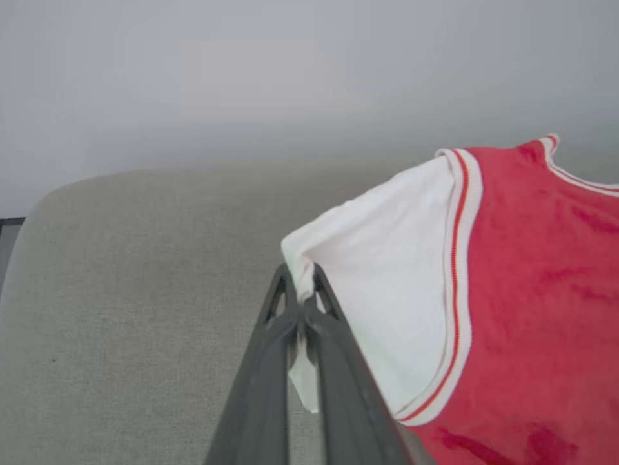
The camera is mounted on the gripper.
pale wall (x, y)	214,77
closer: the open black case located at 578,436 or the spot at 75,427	No open black case in view.
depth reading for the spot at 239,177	0.389m.
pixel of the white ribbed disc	White ribbed disc not found.
